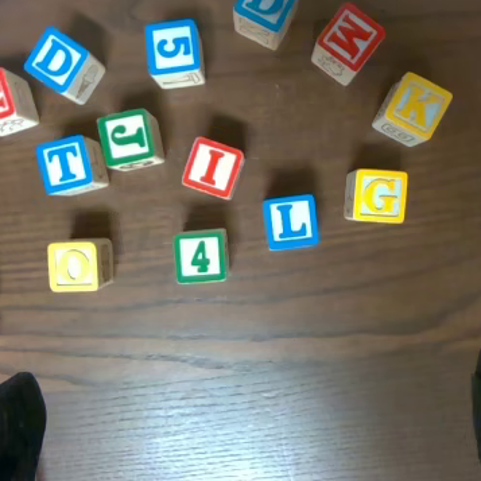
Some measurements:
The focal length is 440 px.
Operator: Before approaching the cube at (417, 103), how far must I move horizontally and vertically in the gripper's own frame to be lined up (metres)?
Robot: right by 0.100, up by 0.037
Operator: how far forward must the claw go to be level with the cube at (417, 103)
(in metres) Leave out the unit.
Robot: 0.191
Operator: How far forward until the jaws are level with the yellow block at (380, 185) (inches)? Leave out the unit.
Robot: 6.9
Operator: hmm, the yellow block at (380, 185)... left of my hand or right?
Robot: right
